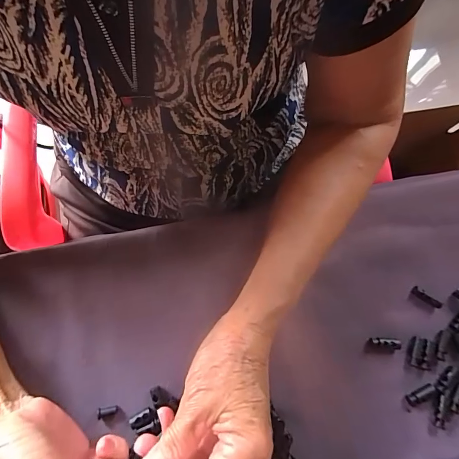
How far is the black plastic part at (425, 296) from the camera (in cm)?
30.3
